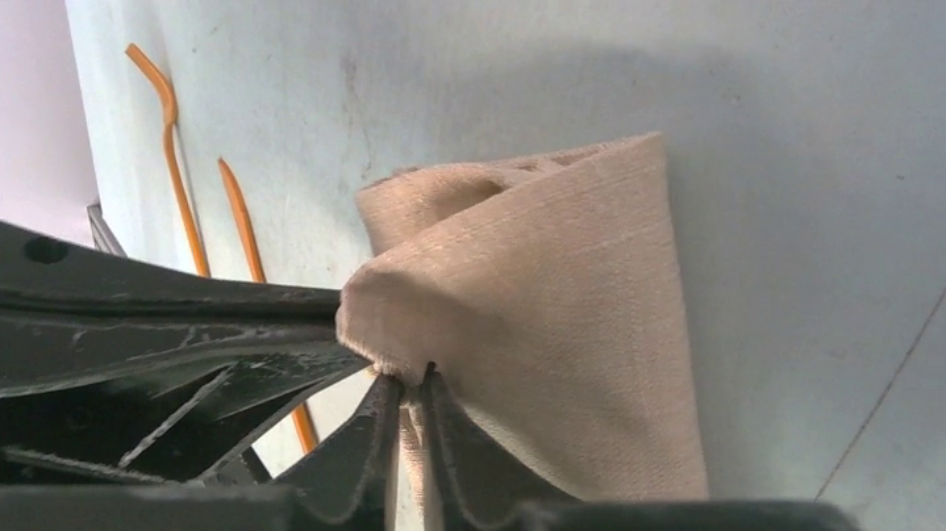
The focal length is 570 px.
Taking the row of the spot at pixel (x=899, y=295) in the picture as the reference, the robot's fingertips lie below it.
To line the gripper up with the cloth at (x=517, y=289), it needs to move 2.3 cm right.
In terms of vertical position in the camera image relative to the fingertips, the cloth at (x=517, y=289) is further up.
